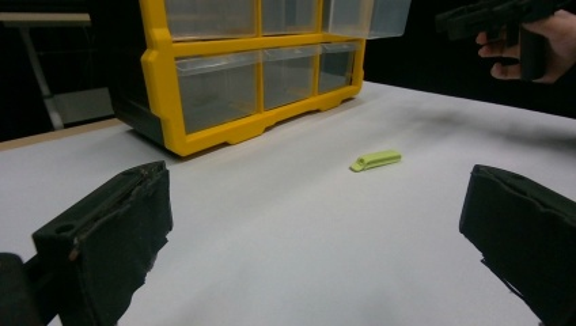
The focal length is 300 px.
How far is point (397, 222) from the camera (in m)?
0.24
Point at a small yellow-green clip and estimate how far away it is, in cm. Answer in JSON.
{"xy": [375, 159], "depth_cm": 31.7}
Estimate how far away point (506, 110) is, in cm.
52.0
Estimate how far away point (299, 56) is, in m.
0.41
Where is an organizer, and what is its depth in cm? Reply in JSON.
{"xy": [224, 65], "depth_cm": 32.0}
